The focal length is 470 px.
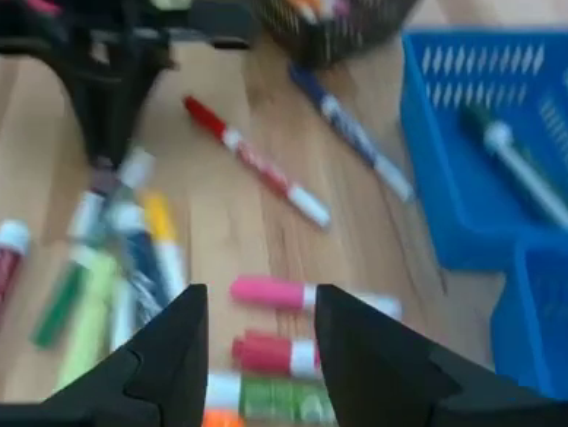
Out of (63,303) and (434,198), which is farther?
(434,198)

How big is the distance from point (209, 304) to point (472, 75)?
0.228 m

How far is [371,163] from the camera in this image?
31.6cm

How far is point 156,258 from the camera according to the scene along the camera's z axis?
0.251m

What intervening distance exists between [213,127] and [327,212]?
9.8 centimetres

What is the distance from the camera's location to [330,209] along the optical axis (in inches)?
11.60

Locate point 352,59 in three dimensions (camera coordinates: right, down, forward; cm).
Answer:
(5.2, -11.9, 37.9)

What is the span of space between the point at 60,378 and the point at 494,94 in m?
0.321

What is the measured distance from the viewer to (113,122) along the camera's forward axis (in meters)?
0.267

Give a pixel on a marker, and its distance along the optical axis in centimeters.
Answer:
(520,165), 30.7 centimeters

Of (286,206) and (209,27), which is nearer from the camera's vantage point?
(209,27)

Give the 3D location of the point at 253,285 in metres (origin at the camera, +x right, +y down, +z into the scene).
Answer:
(-0.017, 0.039, 0.254)

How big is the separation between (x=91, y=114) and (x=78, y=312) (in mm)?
114

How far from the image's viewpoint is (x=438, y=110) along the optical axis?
349 millimetres

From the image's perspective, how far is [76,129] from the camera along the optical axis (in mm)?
316

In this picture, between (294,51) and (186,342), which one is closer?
(186,342)

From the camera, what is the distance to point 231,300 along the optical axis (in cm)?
25.4

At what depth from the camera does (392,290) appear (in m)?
0.267
